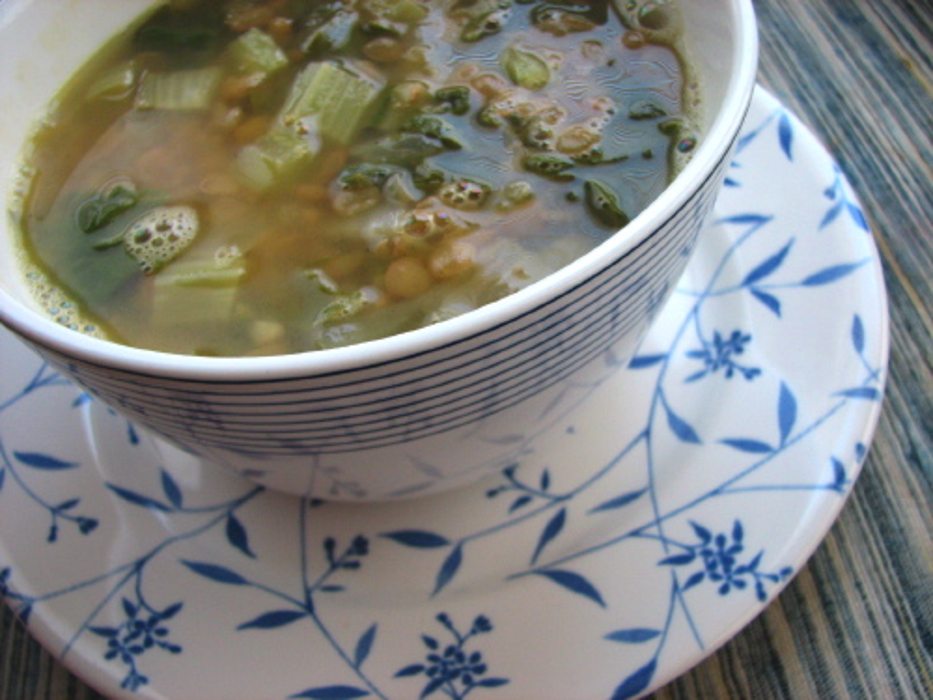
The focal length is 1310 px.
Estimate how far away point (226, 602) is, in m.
0.195
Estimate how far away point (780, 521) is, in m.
0.192
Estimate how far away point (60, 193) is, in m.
0.201
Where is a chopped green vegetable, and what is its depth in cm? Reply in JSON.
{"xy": [333, 99], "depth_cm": 20.9}
